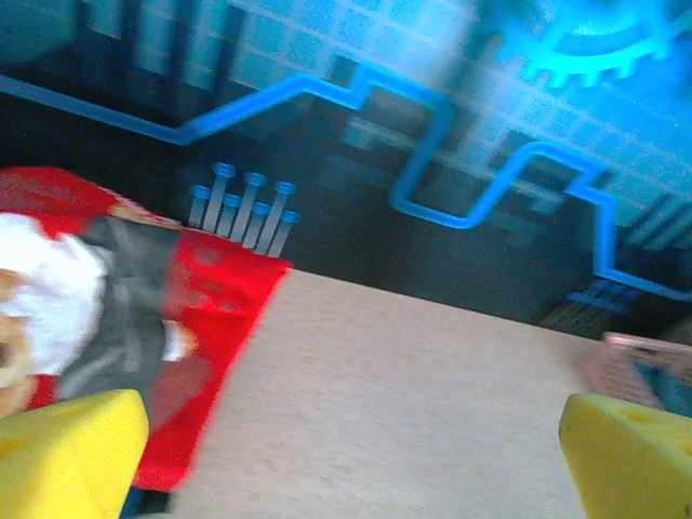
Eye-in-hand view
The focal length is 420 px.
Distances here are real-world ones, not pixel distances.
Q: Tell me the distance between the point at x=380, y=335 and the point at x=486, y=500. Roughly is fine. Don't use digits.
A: Twenty-three centimetres.
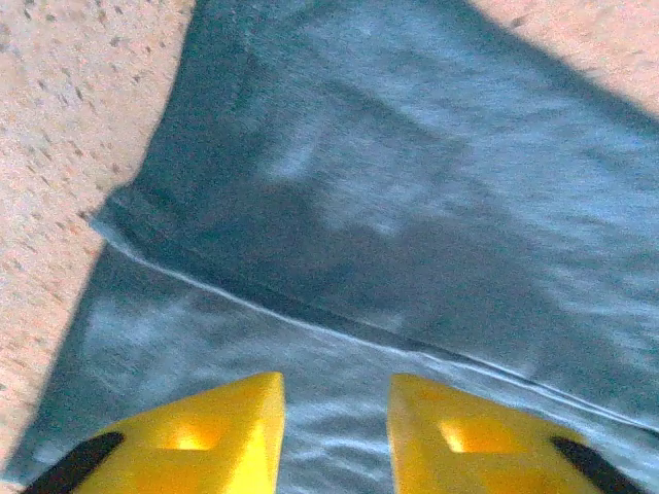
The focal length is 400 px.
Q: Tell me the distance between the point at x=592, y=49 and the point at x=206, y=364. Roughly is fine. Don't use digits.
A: Seventeen centimetres.
